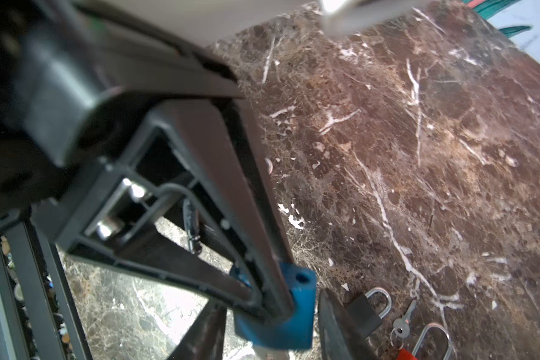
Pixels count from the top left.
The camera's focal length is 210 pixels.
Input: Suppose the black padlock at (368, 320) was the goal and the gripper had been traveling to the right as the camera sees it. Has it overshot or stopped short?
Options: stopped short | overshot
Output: stopped short
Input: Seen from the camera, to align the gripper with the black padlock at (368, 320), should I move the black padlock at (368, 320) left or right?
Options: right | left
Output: left
